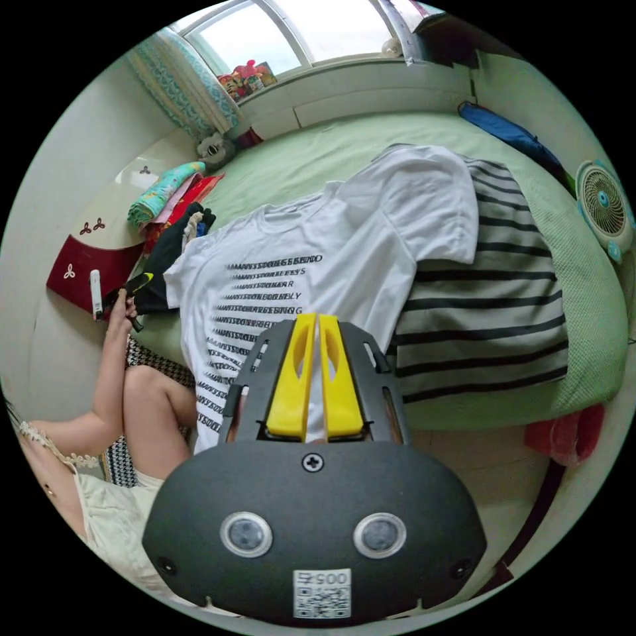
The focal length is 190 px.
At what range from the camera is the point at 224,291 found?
40.6 cm

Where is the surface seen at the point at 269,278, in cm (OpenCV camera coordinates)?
(-9.3, -8.6, 36.0)

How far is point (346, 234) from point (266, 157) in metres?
0.976

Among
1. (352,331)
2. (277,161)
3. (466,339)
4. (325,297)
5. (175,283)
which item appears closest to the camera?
(352,331)

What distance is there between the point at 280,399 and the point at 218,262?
20.21 inches

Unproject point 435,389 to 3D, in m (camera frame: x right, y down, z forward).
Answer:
(0.140, 0.080, 0.184)

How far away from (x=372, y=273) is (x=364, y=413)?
194 millimetres

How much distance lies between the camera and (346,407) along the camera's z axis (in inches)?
2.59

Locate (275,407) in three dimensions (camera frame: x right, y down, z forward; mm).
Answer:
(-15, 33, 66)

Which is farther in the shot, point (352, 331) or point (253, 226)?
point (253, 226)

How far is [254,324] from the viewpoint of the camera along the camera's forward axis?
325mm

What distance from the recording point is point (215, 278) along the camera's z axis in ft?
1.449

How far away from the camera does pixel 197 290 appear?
0.454m

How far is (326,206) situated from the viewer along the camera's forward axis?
0.375m

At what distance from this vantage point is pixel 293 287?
0.321m

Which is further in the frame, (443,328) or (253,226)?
(253,226)

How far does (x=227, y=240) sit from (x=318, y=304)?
400mm

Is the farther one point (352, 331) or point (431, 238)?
point (431, 238)

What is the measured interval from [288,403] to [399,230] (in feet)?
0.757

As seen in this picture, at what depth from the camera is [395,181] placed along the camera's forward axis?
0.208 m

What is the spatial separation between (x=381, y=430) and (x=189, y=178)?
4.877 feet

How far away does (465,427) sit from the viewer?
0.189 meters

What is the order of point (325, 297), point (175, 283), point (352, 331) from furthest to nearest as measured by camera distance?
point (175, 283), point (325, 297), point (352, 331)
